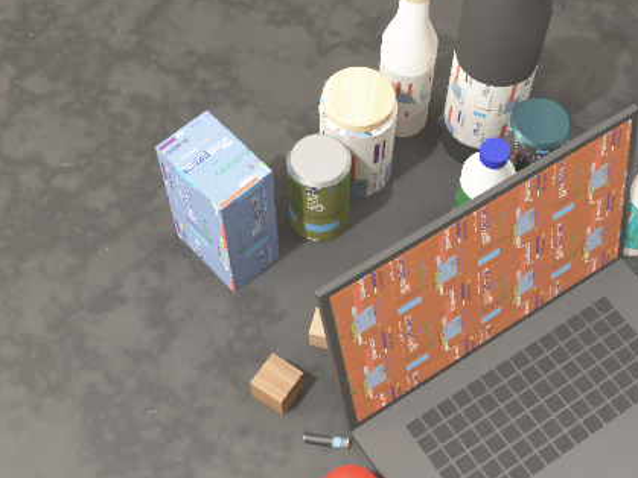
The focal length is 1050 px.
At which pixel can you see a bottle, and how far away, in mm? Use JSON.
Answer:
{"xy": [410, 54], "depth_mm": 1096}

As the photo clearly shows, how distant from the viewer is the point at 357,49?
4.222 feet

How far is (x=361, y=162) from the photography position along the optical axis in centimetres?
111.5

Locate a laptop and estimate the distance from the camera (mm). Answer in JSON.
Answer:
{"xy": [530, 379], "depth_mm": 1065}

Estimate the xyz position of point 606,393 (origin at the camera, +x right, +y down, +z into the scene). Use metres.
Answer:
(0.295, 0.159, 1.058)

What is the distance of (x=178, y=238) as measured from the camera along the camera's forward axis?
116.1 cm

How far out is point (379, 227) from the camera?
116.7cm

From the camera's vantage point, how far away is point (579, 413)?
41.24 inches

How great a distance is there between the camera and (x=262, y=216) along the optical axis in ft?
3.44

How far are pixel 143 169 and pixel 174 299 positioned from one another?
0.555 ft

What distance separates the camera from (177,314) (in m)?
1.12

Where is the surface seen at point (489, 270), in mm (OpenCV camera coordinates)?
(164, 30, 999)

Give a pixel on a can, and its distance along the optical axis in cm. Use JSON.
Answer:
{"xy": [319, 186], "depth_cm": 105.3}

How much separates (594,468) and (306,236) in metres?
0.39

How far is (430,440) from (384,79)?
1.223 ft

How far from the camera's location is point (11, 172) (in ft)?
3.94
